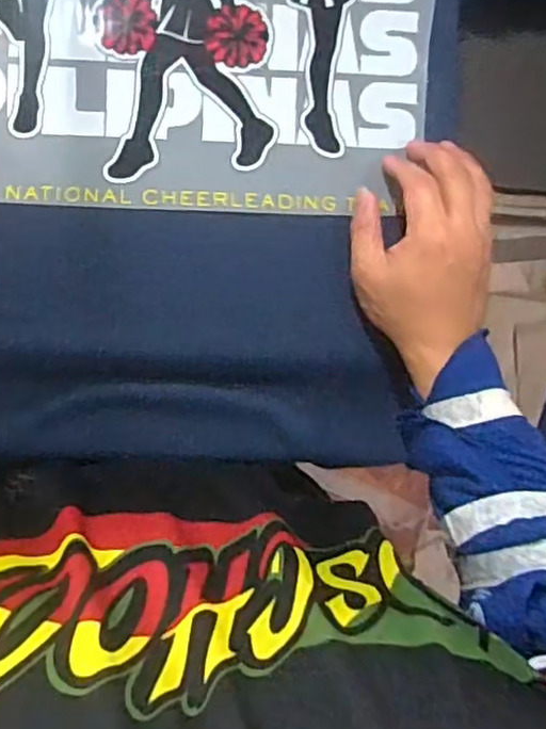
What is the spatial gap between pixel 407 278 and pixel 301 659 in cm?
28.3

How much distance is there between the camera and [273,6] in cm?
49.2

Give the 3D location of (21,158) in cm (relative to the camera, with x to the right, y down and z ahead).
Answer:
(-18.1, -14.9, 46.5)

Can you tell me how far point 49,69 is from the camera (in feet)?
1.51

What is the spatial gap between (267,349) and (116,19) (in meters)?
0.27

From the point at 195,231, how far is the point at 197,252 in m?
0.01

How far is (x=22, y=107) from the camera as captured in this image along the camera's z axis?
1.512 feet

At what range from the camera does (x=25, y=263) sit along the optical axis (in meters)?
0.47

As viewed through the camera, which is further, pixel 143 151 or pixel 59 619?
pixel 143 151

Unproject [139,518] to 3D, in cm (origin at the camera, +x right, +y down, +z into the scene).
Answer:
(-7.2, 8.0, 37.1)

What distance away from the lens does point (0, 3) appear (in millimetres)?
450

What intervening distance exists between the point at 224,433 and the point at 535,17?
47.8 centimetres

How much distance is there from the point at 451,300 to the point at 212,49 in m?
0.25

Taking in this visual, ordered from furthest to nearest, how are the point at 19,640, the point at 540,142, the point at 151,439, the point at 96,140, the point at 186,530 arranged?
the point at 540,142 > the point at 151,439 > the point at 96,140 > the point at 186,530 > the point at 19,640

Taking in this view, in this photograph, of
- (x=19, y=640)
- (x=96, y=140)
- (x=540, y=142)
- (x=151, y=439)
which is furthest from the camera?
(x=540, y=142)

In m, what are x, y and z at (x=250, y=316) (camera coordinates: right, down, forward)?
(-0.019, -0.038, 0.524)

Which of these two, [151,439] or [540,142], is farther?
[540,142]

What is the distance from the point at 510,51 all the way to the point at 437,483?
0.43 metres

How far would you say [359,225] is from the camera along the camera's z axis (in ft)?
1.66

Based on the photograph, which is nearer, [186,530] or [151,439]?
[186,530]

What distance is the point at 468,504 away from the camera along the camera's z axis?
46.2cm

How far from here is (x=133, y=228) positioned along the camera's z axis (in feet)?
1.60

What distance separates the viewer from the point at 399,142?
52.0cm
